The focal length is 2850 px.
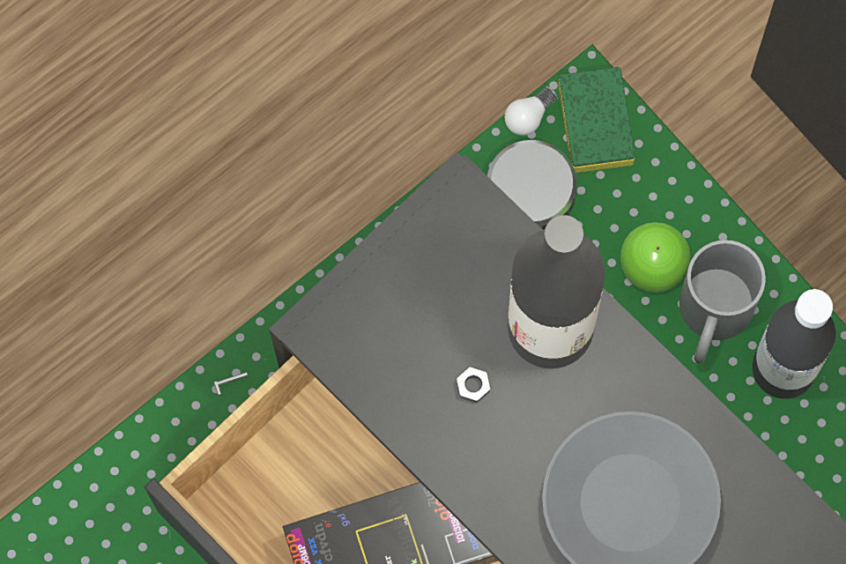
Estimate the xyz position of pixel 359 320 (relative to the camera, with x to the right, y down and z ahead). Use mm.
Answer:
(-55, 34, 2508)

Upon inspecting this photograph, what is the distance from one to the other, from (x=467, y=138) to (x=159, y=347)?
1.473ft

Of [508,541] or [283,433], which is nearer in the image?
[508,541]

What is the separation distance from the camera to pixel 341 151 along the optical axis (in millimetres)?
3448

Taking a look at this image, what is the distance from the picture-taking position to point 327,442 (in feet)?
8.618

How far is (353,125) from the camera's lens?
136.07 inches

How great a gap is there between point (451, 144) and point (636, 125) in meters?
0.748

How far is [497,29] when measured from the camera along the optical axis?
3.486 metres

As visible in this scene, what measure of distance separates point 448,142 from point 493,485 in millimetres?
1039

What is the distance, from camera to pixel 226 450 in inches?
101.78

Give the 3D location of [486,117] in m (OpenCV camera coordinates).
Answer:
(0.076, -0.199, 3.457)

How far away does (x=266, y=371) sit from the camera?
8.735 feet

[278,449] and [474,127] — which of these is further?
[474,127]

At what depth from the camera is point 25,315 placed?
3399mm

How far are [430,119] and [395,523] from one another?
984 mm

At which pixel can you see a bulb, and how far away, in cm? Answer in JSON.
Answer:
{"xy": [529, 112], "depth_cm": 269.0}

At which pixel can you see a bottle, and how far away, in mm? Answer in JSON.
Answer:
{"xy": [555, 294], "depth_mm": 2293}

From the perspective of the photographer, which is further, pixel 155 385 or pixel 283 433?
pixel 155 385

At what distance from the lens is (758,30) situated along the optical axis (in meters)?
3.482
